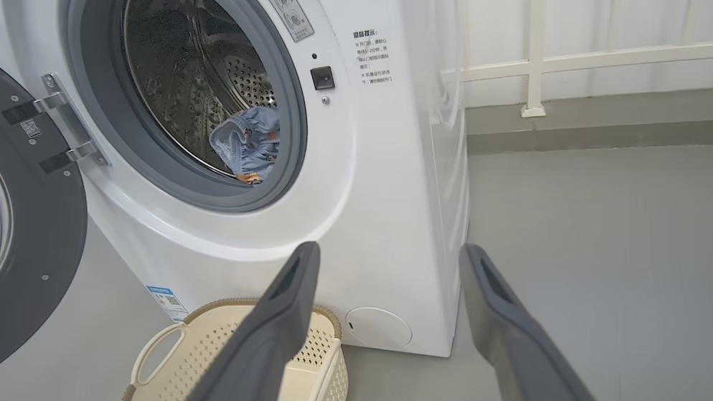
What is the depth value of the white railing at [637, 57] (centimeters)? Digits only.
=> 90.1
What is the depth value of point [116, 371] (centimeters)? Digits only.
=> 68.4
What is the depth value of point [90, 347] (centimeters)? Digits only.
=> 76.2
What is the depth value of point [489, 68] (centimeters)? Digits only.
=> 99.8
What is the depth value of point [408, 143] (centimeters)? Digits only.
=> 34.7
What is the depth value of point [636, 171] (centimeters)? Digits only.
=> 83.5
